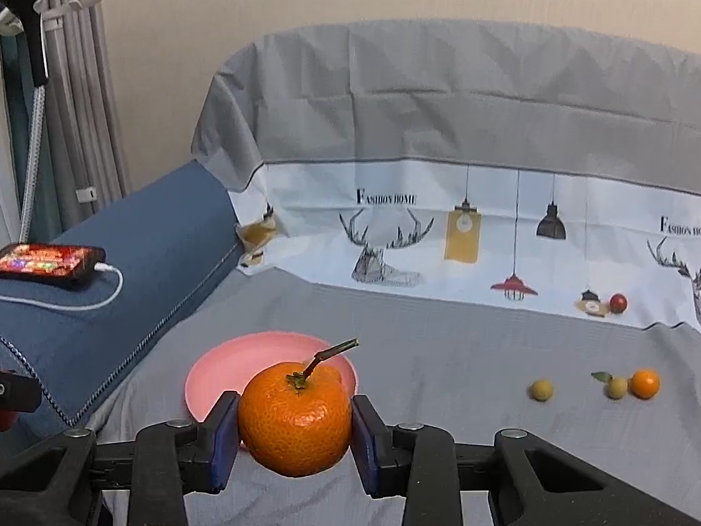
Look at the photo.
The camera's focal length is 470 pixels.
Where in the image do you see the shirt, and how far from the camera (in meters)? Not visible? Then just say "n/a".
n/a
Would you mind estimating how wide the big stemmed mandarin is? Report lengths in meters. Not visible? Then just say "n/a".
0.031
